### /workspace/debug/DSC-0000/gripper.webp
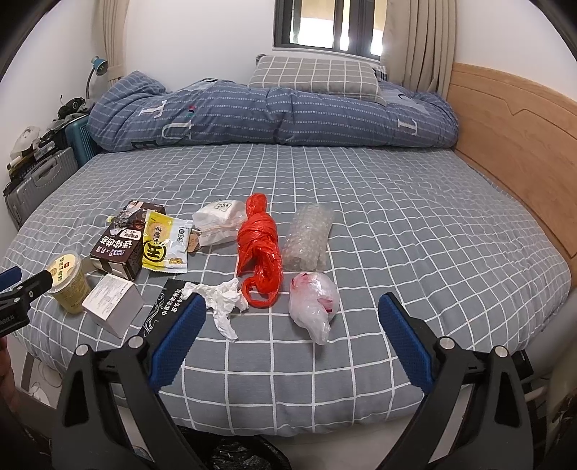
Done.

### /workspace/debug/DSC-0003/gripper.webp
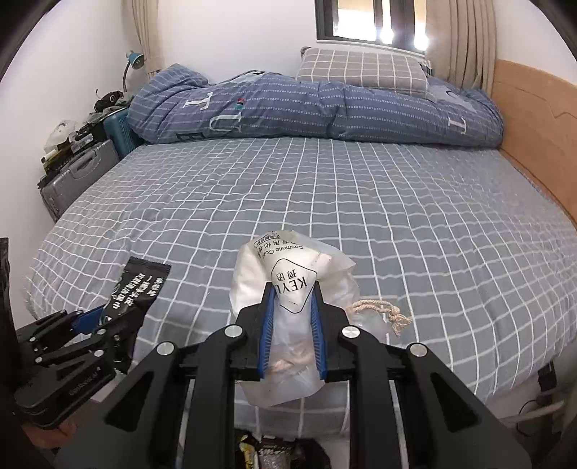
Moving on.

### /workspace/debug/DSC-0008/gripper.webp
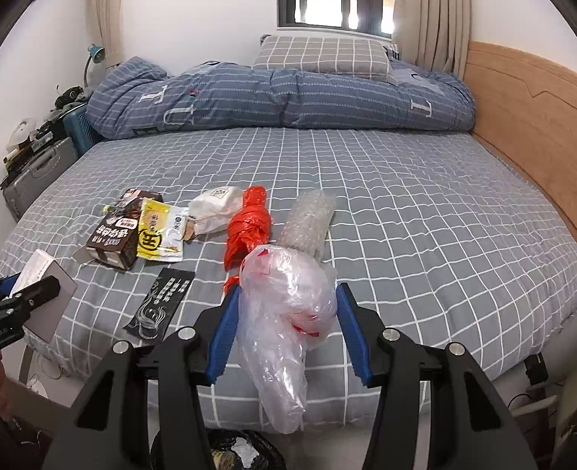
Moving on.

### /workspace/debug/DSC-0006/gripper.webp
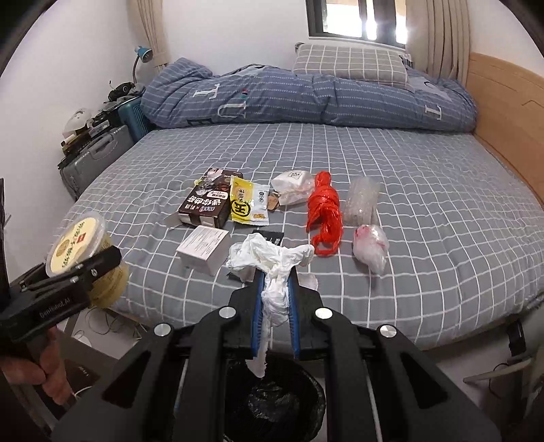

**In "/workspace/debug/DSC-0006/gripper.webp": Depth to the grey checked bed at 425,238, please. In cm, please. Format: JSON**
{"estimate_cm": 34.9}

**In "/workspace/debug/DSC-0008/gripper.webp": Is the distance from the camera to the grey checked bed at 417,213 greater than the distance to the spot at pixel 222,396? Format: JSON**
{"estimate": true}

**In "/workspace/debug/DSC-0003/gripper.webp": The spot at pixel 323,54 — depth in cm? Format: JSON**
{"estimate_cm": 83.6}

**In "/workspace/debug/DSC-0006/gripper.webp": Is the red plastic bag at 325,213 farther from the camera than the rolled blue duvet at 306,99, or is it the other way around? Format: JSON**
{"estimate": "rolled blue duvet"}

